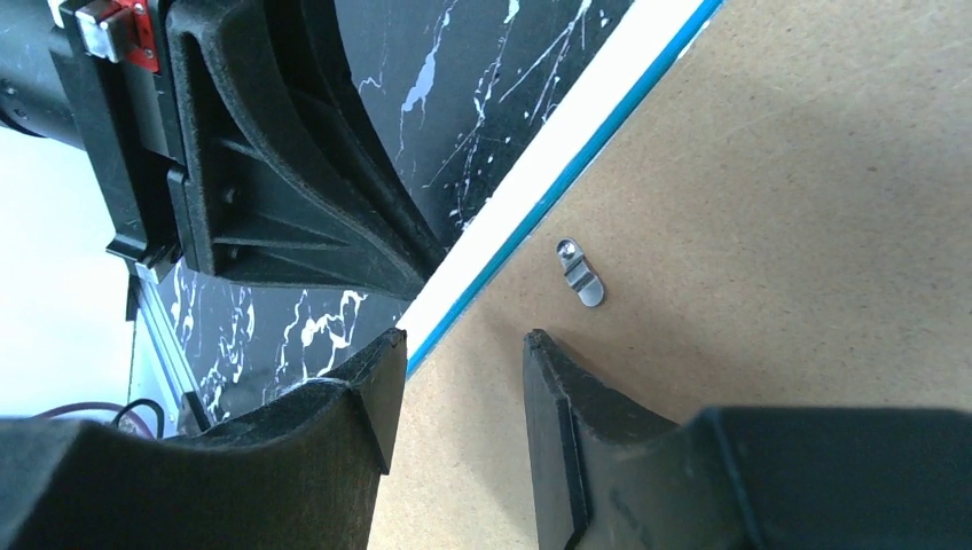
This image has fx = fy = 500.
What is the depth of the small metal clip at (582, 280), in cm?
15.3
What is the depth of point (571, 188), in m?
0.14
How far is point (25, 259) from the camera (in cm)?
50.8
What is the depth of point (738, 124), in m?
0.11
